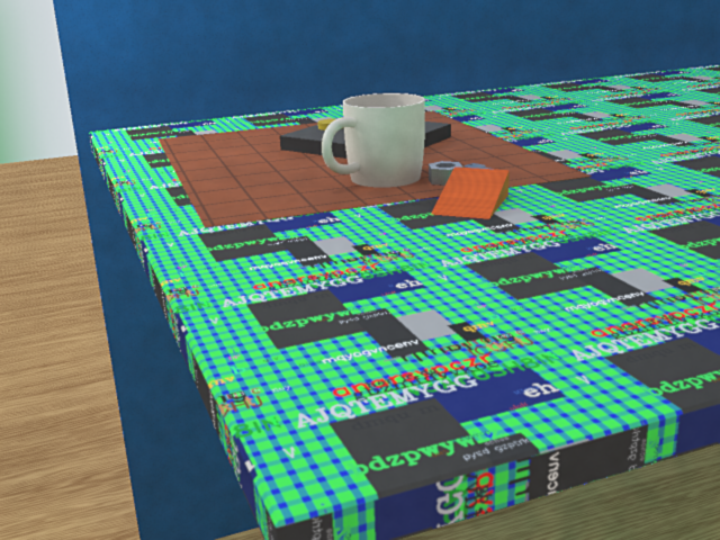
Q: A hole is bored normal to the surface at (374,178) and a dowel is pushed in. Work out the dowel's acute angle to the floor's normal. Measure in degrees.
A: approx. 81 degrees
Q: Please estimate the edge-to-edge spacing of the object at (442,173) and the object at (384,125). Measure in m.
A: approx. 0.007 m
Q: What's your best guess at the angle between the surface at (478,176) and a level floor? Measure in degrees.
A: approx. 18 degrees
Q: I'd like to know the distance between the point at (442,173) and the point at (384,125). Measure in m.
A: approx. 0.078 m
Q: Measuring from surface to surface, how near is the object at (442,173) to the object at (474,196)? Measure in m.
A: approx. 0.020 m
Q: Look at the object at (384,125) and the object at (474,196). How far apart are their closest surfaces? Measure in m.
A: approx. 0.049 m
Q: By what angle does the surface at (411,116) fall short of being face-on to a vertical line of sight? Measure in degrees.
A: approx. 90 degrees
